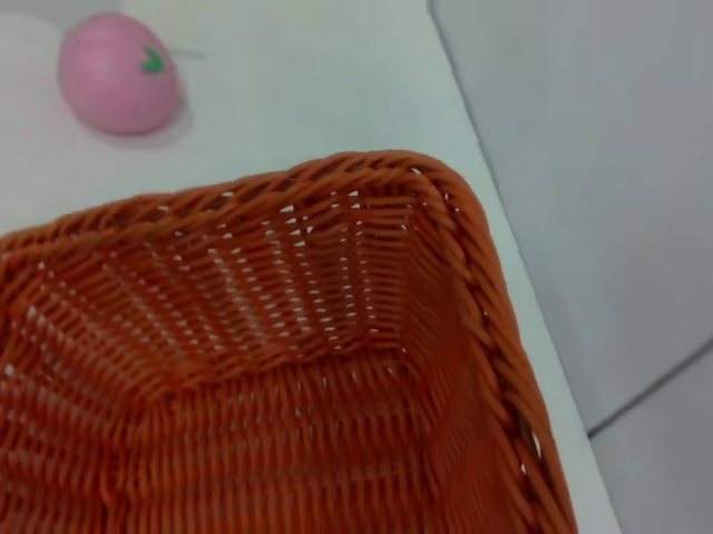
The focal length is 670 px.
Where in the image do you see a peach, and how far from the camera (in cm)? 118,72, 37.2 centimetres
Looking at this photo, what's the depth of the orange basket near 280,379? Approx. 36.0 centimetres.
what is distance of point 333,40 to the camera Approx. 50.8 centimetres.
